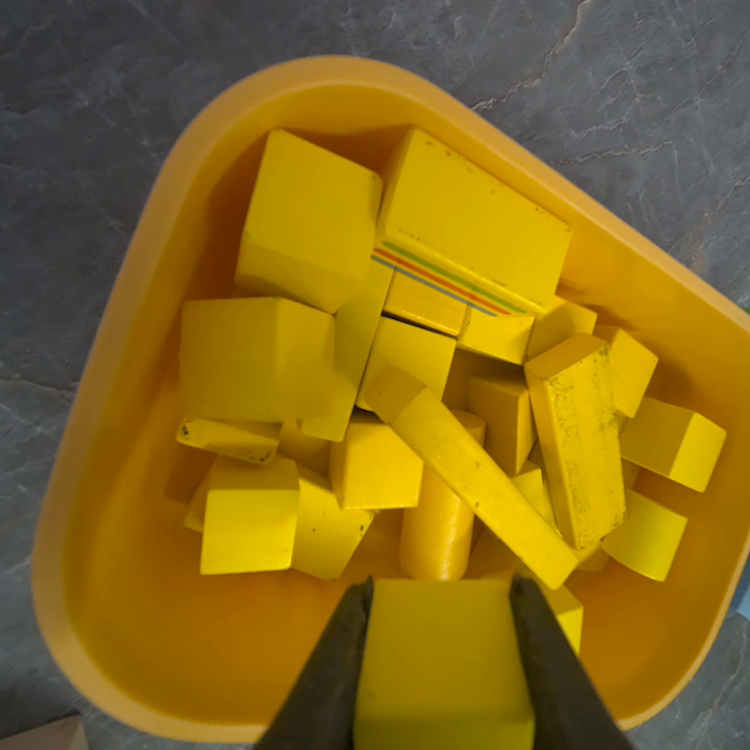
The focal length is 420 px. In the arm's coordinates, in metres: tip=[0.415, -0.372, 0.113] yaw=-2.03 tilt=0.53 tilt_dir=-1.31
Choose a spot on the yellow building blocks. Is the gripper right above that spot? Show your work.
Yellow building blocks: at (254, 357)
Where the gripper would land: (364, 503)
Gap right in the image ≈ -0.033 m
Gap up in the image ≈ 0.052 m
Image right, in the arm's axes = (cos(yaw), sin(yaw)) = (cos(-2.03), sin(-2.03)) = (-0.443, -0.896)
Image up, in the arm's axes = (-sin(yaw), cos(yaw)) = (0.896, -0.443)
Move = gap right * image right + gap up * image up = -0.033 * (-0.443, -0.896) + 0.052 * (0.896, -0.443) = (0.061, 0.007) m
Goal = tip + move = (0.415, -0.372) + (0.061, 0.007) = (0.476, -0.365) m
Distance to move = sqrt(0.061^2 + 0.007^2) = 0.061 m
Lined up (within 0.02 m)? 0.061 >= 0.02, so no
